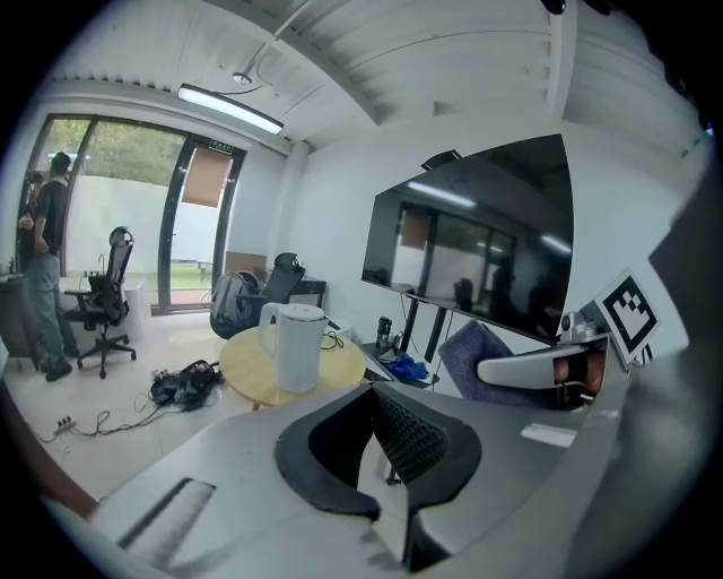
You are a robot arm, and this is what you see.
[request] What distance is pixel (x=441, y=139) from the camera at?
Options: 2 ft | 4 ft
[reply] 4 ft
[request] camera to the large dark screen at (x=475, y=238) longer than camera to pixel (x=381, y=215)?
Options: Yes | No
[reply] No
[request] Pick the nearer of pixel (x=241, y=174) and pixel (x=343, y=344).
Options: pixel (x=241, y=174) | pixel (x=343, y=344)
[reply] pixel (x=343, y=344)
[request] What distance separates pixel (x=250, y=188) from the camera?
Options: 5 ft | 7 ft
[reply] 7 ft
[request] Need depth of pixel (x=232, y=231) from the camera.
Options: 4 ft | 2 ft | 7 ft
[reply] 7 ft
